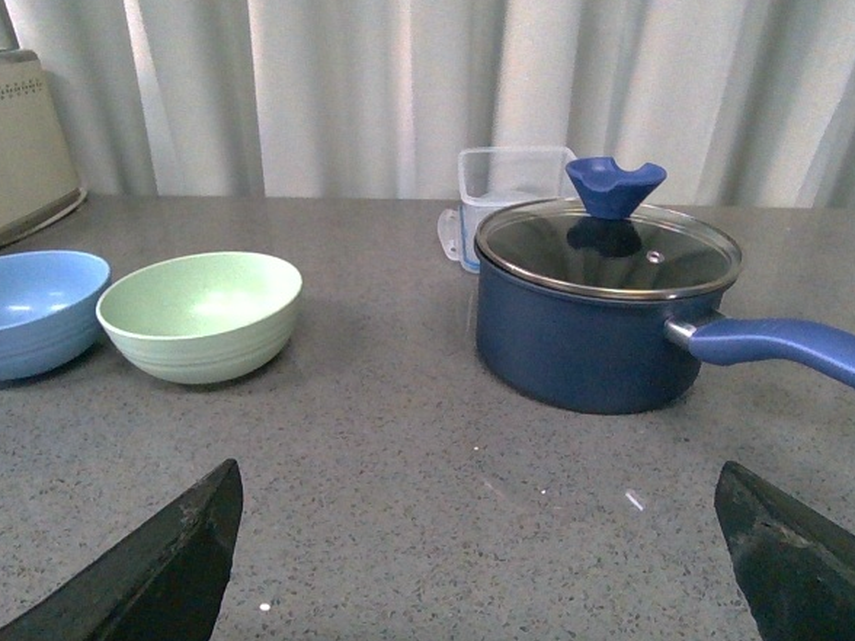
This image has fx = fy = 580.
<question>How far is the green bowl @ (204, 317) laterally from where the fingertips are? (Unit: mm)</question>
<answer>179mm left</answer>
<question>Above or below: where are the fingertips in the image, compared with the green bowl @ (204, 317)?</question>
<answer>Below</answer>
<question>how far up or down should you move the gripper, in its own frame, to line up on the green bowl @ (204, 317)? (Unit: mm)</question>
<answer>139mm down</answer>
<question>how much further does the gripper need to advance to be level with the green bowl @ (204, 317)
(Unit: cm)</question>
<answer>Roughly 32.9cm</answer>
